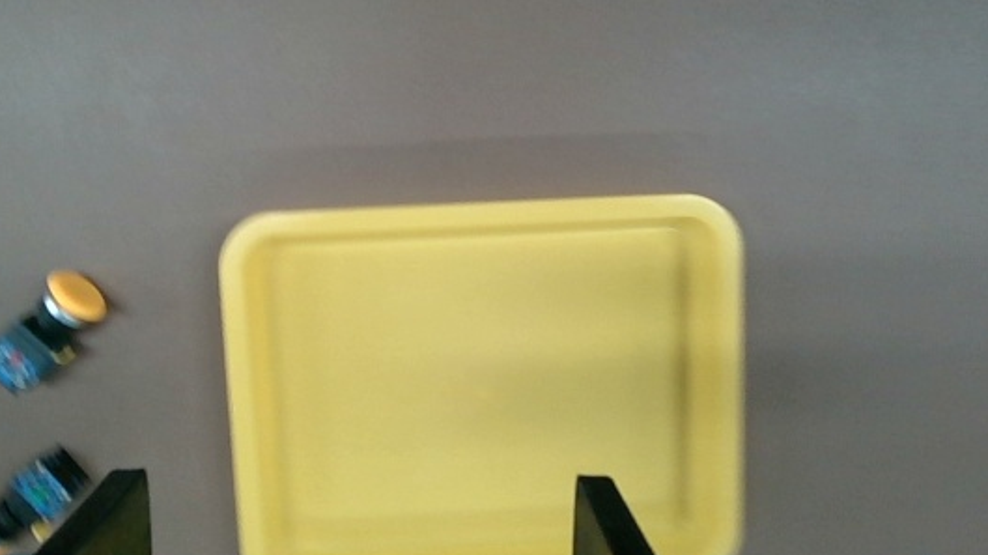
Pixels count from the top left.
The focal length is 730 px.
Query: To get the yellow-orange cap seen at [79, 298] farther from the gripper, should someone slide it right or left in the camera image?
Result: left
Query: If the robot turned its wrist camera as little as possible so that the yellow-orange cap seen at [79, 298] just slipped out of view, would it turn left or right?
Result: right
